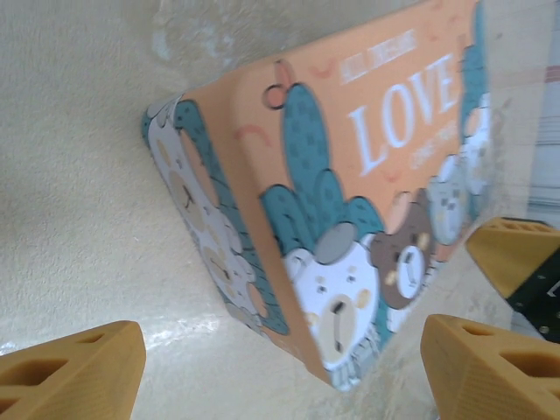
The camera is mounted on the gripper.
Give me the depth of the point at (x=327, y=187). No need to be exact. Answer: 0.12 metres.
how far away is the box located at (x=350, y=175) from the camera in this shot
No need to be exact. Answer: 0.12 metres.
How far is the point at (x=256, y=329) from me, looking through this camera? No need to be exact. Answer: 0.17 metres.
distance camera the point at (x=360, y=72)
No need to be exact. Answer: 0.12 metres.
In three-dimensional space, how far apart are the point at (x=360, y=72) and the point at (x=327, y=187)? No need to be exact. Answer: 0.04 metres.
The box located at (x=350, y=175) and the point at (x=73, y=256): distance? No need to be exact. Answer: 0.11 metres.
